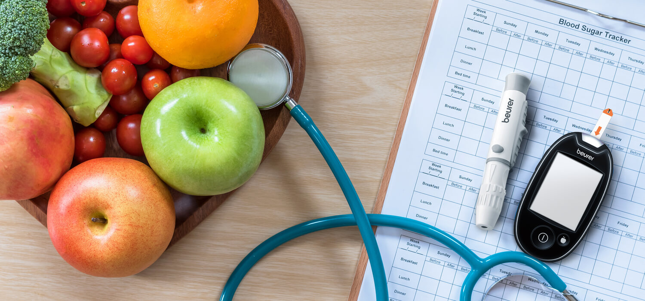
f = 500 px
The width of the red apple at [110, 217] is 80 millimeters.
The maximum extent of the cherry tomato at [130, 135] is roughly 28 millimeters.
Judging from the image, the white lancing pen at [502, 150] is about 118 millimeters long.
The width across the black glucose meter at [563, 196] works out to 55 millimeters.
